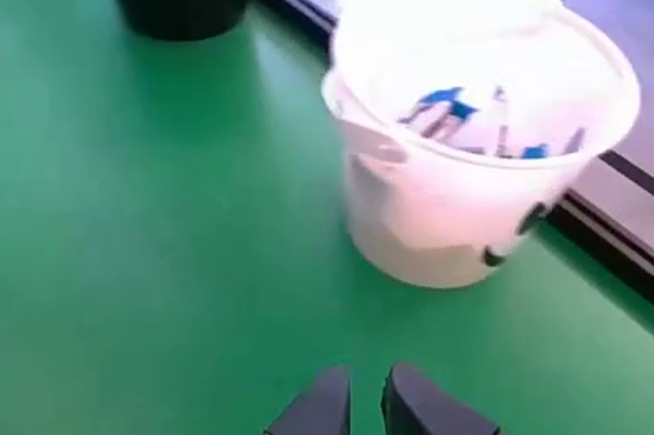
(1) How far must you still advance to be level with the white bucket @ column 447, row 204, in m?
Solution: 0.153 meters.
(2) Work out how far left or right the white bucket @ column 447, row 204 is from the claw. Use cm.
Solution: 4.8 centimeters right.
